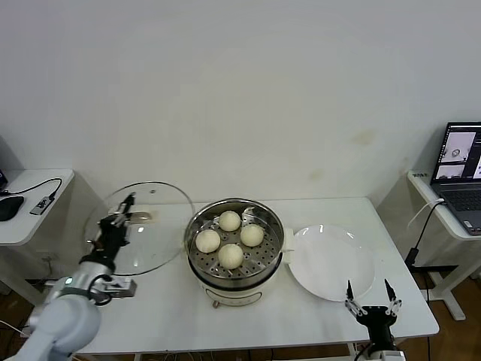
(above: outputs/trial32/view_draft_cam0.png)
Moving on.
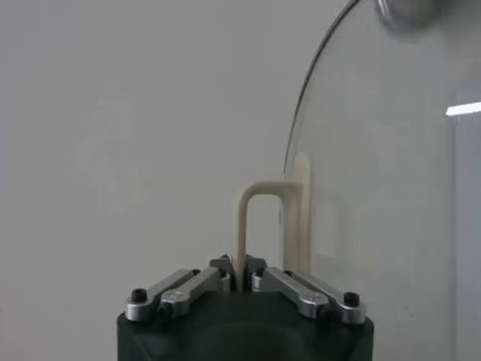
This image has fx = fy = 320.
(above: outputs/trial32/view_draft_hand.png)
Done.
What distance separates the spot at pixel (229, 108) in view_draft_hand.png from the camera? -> 564 millimeters
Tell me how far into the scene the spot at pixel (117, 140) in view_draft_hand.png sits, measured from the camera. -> 572 millimeters
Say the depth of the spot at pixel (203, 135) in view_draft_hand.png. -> 566 millimeters
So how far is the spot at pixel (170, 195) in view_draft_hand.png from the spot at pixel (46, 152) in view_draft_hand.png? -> 248 millimeters
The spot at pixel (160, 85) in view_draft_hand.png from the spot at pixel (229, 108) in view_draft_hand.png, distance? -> 131 millimeters
